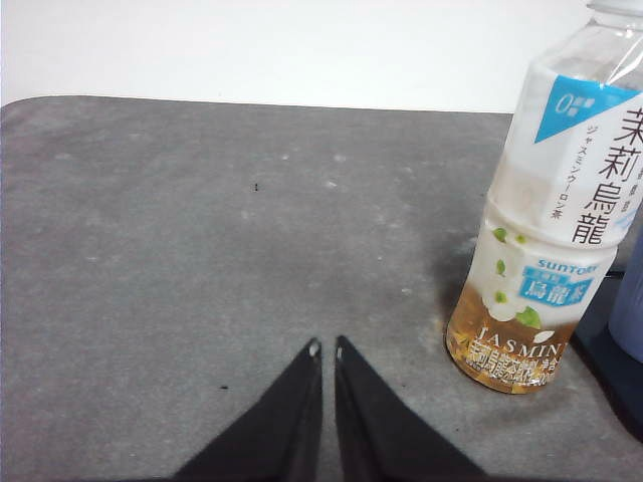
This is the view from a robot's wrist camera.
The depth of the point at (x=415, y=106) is 28 in.
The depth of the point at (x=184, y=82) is 26 in.
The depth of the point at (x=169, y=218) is 16 in.
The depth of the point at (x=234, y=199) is 17 in.
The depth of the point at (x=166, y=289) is 13 in.
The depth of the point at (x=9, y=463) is 8 in.
